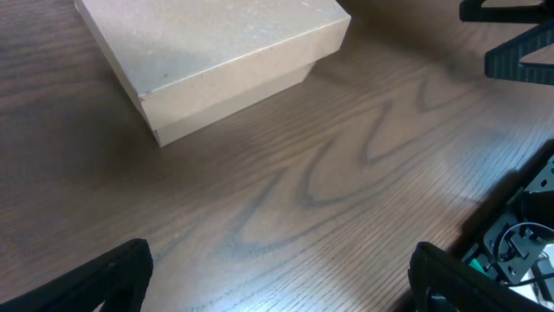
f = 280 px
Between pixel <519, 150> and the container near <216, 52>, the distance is 0.50 m.
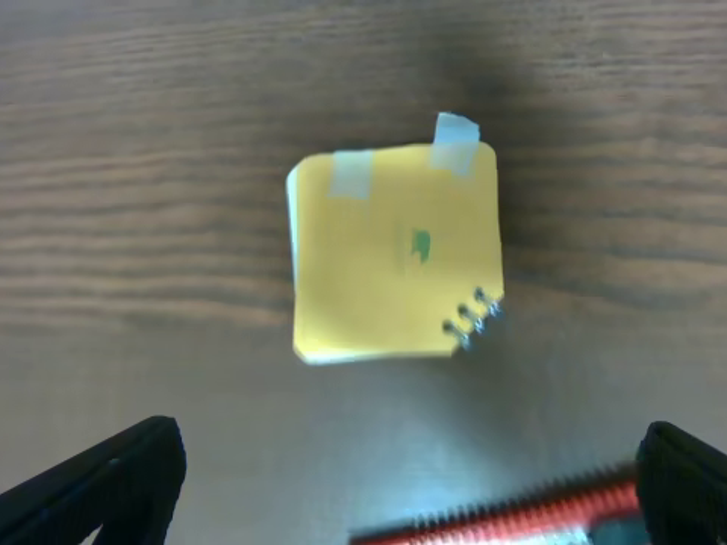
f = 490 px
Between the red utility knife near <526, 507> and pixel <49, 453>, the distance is 0.20 m.
